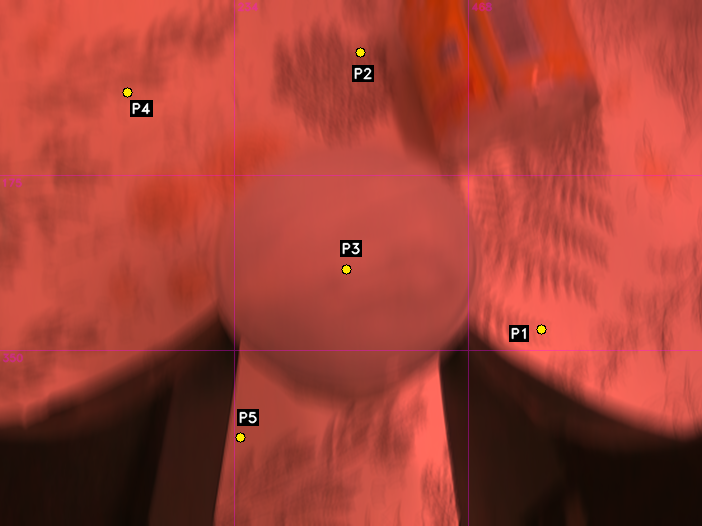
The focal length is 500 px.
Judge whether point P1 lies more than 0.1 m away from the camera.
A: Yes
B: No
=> A
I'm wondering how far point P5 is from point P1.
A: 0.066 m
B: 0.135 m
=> B
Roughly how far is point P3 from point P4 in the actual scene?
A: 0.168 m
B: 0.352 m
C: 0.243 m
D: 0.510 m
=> A
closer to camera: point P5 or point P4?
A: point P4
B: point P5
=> B
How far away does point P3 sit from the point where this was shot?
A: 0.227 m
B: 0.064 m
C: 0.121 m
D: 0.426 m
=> C
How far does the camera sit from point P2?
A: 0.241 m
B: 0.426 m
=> A
